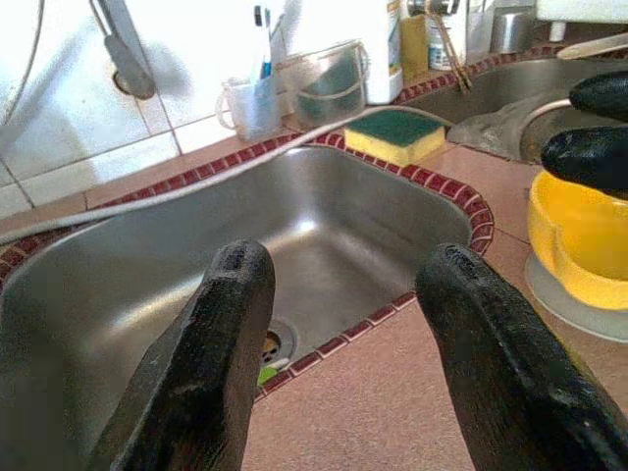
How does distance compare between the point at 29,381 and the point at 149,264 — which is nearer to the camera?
the point at 29,381

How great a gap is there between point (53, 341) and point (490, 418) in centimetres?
45.7

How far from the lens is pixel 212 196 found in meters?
0.499

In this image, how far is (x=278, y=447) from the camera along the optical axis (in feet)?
0.647

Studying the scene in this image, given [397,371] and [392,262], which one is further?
[392,262]

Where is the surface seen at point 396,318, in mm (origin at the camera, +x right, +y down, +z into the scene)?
(50, 55, 252)

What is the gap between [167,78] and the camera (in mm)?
500

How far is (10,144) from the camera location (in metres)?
0.442

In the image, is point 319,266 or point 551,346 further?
point 319,266

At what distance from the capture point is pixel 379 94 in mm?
573

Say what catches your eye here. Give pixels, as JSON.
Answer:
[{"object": "yellow bowl", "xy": [580, 244]}]

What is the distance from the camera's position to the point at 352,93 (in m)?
0.518

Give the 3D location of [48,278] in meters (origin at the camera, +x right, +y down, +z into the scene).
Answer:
(-0.282, 0.049, 0.413)

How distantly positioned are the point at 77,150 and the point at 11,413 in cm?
31.4

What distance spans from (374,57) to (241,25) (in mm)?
183

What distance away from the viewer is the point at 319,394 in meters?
0.217

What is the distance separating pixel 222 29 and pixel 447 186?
35.6 centimetres

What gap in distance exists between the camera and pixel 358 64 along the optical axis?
1.757 feet
